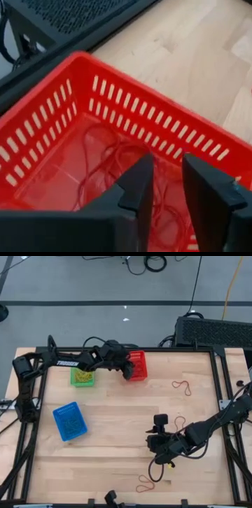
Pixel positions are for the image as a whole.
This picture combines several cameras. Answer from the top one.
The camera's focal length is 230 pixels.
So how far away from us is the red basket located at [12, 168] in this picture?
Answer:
152 mm
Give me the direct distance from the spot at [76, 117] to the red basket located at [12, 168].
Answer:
65 mm
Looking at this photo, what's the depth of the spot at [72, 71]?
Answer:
167 mm
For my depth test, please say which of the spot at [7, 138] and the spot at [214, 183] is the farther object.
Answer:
The spot at [7, 138]
